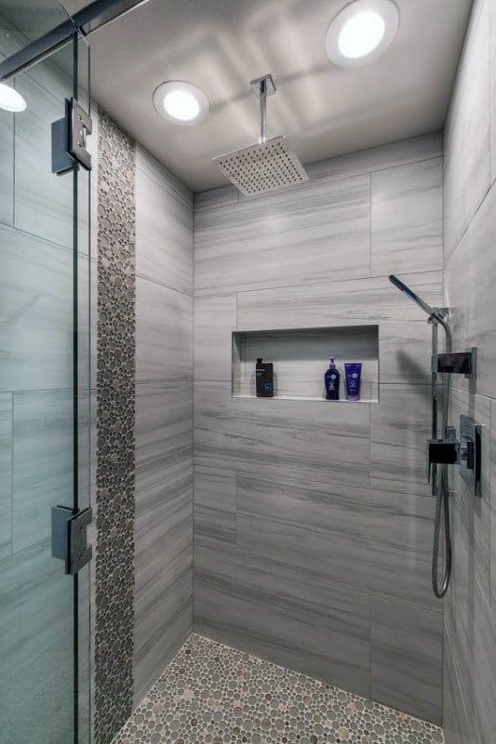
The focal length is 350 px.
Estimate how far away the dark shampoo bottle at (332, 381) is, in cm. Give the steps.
Opposite edges: (332, 357), (332, 400)
Actual size ~ 19.1 cm
Size in the image = 400 - 357 = 43 px
Depth = focal length * actual size / size in the image = 350 * 19.1 / 43 = 155.5 cm
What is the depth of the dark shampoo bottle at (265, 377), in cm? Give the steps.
Opposite edges: (261, 358), (261, 397)
Actual size ~ 18.7 cm
Size in the image = 397 - 358 = 39 px
Depth = focal length * actual size / size in the image = 350 * 18.7 / 39 = 167.8 cm
